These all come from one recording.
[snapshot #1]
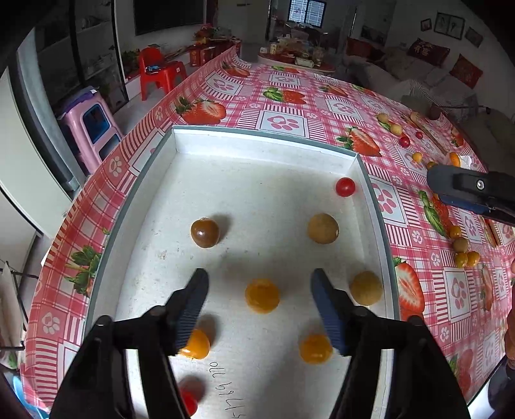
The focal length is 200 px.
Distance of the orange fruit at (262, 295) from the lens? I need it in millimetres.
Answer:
The z-distance from the camera to the orange fruit at (262, 295) is 118 mm.
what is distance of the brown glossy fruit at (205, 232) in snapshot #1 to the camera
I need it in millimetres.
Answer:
From where the picture was taken, the brown glossy fruit at (205, 232) in snapshot #1 is about 136 mm away.
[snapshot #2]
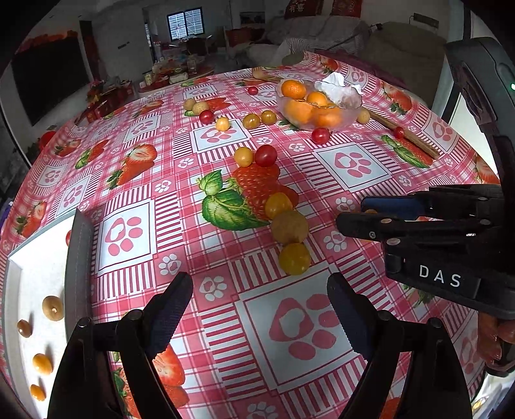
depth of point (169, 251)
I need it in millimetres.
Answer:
From where the picture was taken, point (169, 251) is about 148 mm away.
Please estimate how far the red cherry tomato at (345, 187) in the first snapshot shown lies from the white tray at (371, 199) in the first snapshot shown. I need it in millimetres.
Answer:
The white tray at (371, 199) in the first snapshot shown lies at a distance from the red cherry tomato at (345, 187) in the first snapshot shown of about 34 mm.
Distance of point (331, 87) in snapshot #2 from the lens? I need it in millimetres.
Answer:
The range from the camera to point (331, 87) in snapshot #2 is 255 mm.
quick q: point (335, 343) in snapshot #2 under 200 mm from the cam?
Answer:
Yes
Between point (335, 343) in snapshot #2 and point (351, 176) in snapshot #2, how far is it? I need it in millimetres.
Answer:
Straight-line distance, point (351, 176) in snapshot #2 to point (335, 343) in snapshot #2: 157 mm.
